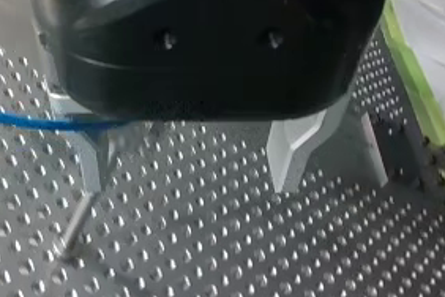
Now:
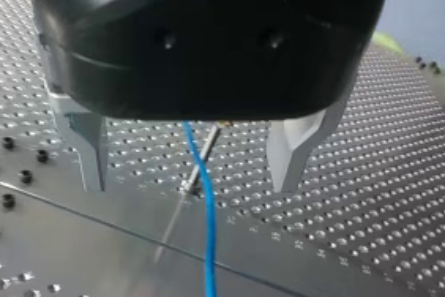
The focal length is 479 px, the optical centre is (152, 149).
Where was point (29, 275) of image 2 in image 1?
[1, 51]
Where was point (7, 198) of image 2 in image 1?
out of view
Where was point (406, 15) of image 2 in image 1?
out of view
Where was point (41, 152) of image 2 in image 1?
out of view
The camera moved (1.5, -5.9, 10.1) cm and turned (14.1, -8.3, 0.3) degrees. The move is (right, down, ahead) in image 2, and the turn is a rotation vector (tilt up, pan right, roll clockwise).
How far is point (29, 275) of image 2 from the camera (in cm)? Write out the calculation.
In image 1: (1, 51)
Lens distortion: small
With the camera's turn undone = (1, 51) rotated by (-14.1, 8.3, -0.3) degrees = (77, 172)
Shift in y = 172 - 275 = -103 px
Pixels from centre = 172 - 149 = 23 px
Depth = (focal length * move down - pixels from centre * move ahead) / shift = (479 * (-5.9) - 23 * 10.1) / (-103) = (-2826.1 - 232.3) / (-103) = -3058.4 / (-103) = 29.7 cm
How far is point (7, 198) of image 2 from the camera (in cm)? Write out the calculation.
In image 1: out of view, so can't triangulate
Depth: about 34.8 cm
